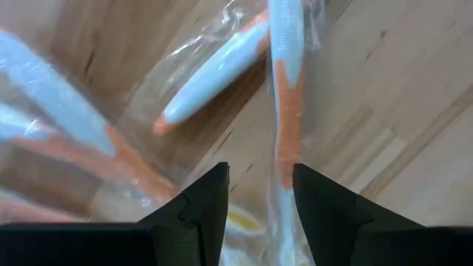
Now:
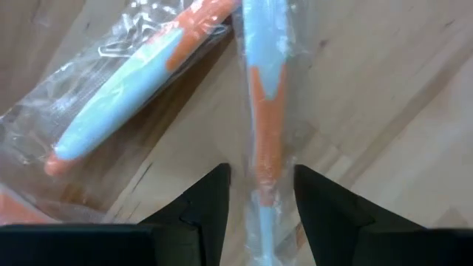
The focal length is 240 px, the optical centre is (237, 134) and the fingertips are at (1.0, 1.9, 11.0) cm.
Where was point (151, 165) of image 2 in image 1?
[231, 133]
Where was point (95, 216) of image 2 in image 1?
[183, 173]
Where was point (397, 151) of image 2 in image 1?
[451, 137]
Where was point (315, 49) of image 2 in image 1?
[375, 39]
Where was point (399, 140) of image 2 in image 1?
[453, 127]
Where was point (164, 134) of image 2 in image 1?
[243, 107]
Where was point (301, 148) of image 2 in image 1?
[357, 128]
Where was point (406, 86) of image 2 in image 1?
[460, 77]
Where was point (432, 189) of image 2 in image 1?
out of view
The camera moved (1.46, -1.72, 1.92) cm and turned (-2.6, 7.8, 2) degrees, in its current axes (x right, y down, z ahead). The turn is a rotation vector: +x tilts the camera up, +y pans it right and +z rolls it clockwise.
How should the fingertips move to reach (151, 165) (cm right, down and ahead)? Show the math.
Match in image 1: (231, 133)
Lens distortion: small
Without the rotation = (231, 133) rotated by (2.6, -7.8, -2) degrees = (198, 123)
Shift in x = 198 - 151 = 47 px
Pixels from centre = 198 - 237 = -39 px
Depth = (focal length · move right - pixels from centre · move ahead) / shift = (240 · 1.46 - (-39) · 1.92) / 47 = (350.4 - (-74.88)) / 47 = 425.28 / 47 = 9.0 cm
Right of the camera = (x - centre x) · depth / focal length = (151 - 237) · 9.0 / 240 = -3.2 cm
Down from the camera = (y - centre y) · depth / focal length = (165 - 134) · 9.0 / 240 = 1.2 cm
Offset = (right, down, depth) - fingertips = (-3.2, 1.2, 9.0) - (1.0, 1.9, 11.0) = (-4.2, -0.7, -2.0) cm
Is that point where the fingertips would close? maybe
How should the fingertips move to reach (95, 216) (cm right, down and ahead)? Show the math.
Match in image 1: (183, 173)
Lens distortion: small
Without the rotation = (183, 173) rotated by (2.6, -7.8, -2) degrees = (149, 166)
Shift in x = 149 - 95 = 54 px
Pixels from centre = 149 - 237 = -88 px
Depth = (focal length · move right - pixels from centre · move ahead) / shift = (240 · 1.46 - (-88) · 1.92) / 54 = (350.4 - (-168.96)) / 54 = 519.36 / 54 = 9.6 cm
Right of the camera = (x - centre x) · depth / focal length = (95 - 237) · 9.6 / 240 = -5.7 cm
Down from the camera = (y - centre y) · depth / focal length = (216 - 134) · 9.6 / 240 = 3.3 cm
Offset = (right, down, depth) - fingertips = (-5.7, 3.3, 9.6) - (1.0, 1.9, 11.0) = (-6.7, 1.4, -1.4) cm
Is that point where the fingertips would close? no
